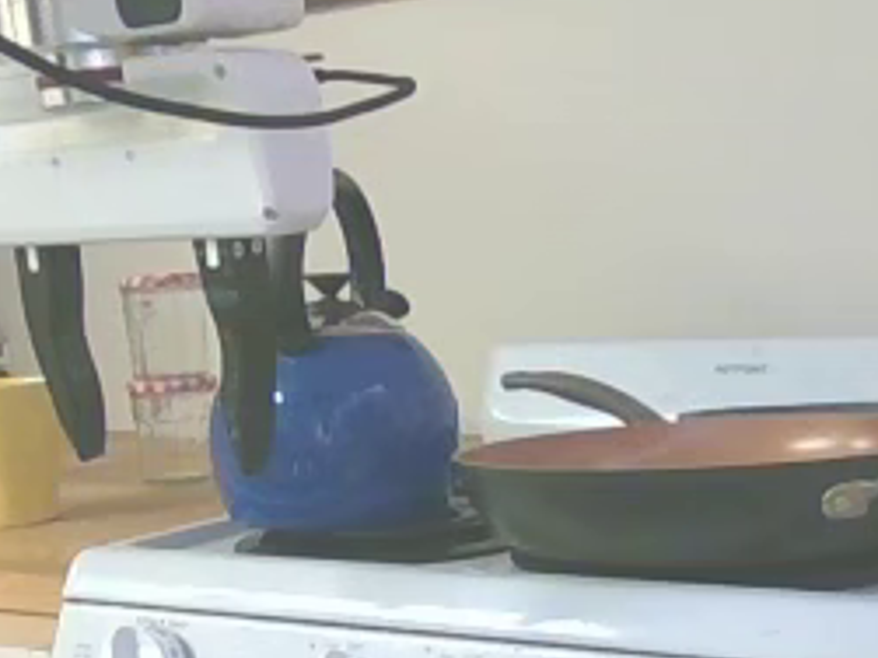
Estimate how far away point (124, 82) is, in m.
0.56
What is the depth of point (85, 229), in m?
0.59
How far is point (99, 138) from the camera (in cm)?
57.7
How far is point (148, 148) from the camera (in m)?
0.56
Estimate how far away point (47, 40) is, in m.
0.54
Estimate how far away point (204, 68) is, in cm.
52.8
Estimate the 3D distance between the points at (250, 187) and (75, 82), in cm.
8.9
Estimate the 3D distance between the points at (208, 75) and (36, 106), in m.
0.10
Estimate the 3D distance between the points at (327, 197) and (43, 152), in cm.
13.5
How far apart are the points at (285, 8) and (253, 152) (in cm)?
6.4
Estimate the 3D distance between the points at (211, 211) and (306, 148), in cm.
4.6
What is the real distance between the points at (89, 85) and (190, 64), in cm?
5.4
